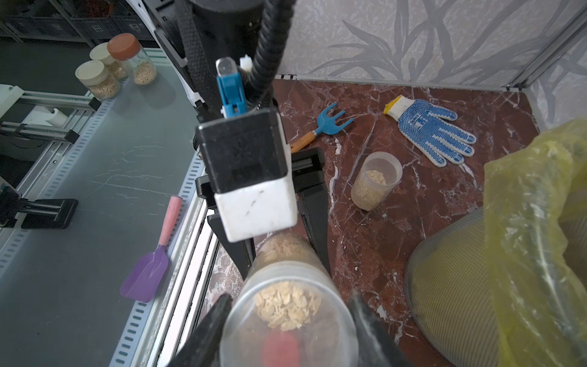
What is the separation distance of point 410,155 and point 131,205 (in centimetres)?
68.7

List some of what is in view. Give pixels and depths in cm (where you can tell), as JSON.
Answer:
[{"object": "clear lid", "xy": [317, 302]}, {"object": "blue-dotted glove", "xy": [432, 133], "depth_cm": 51.0}]

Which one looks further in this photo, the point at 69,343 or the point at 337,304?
the point at 69,343

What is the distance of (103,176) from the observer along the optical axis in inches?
21.45

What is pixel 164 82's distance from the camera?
672 millimetres

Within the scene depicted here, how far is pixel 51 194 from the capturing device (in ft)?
1.76

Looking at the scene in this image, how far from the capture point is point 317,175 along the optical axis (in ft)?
0.51

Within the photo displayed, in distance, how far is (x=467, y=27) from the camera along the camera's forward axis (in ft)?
1.69

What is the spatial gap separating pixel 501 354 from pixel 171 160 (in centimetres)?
64.4

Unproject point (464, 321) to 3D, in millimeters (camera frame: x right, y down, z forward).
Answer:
(205, 146, 236)

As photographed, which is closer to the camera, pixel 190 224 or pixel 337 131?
pixel 190 224

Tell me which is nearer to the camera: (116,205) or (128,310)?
(128,310)

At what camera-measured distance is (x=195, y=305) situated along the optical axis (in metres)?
0.41

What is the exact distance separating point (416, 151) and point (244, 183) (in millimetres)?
541

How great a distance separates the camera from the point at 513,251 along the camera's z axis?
0.502 feet

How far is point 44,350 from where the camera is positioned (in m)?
0.39

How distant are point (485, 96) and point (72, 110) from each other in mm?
1220

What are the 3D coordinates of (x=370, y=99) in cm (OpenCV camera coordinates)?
(23.5, -22.1, 57.6)
